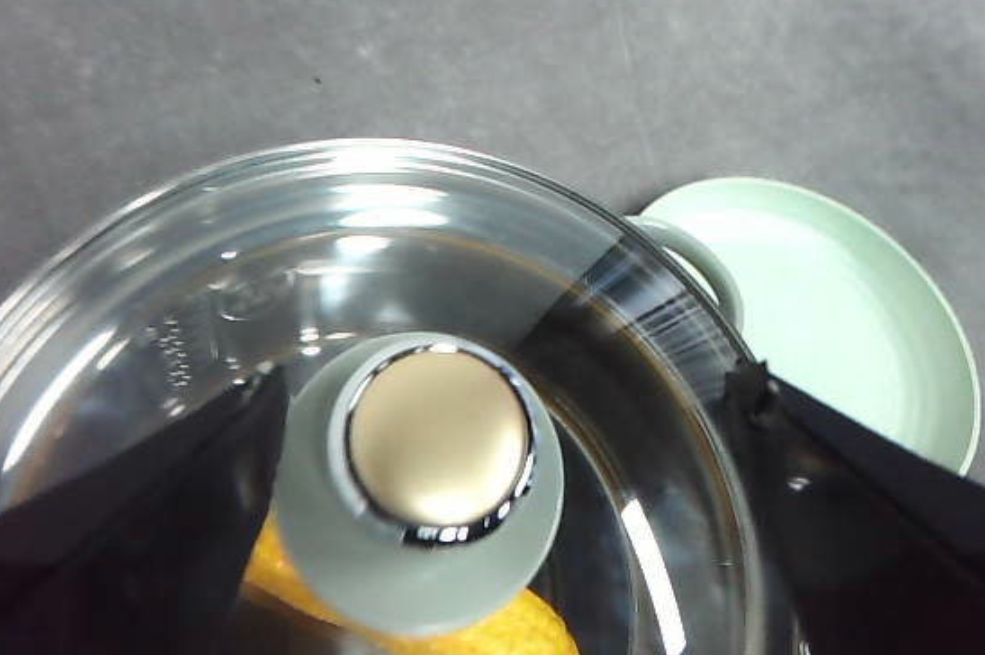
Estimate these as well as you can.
Projected onto the approach axis, the distance from the fingertips to the plate at pixel [845, 317] comes to 0.307 meters.
Along the gripper's pointing direction, the lid at pixel [292, 258] lies ahead of the fingertips by 0.143 meters.
Relative to the gripper, the plate at pixel [845, 317] is on the right.
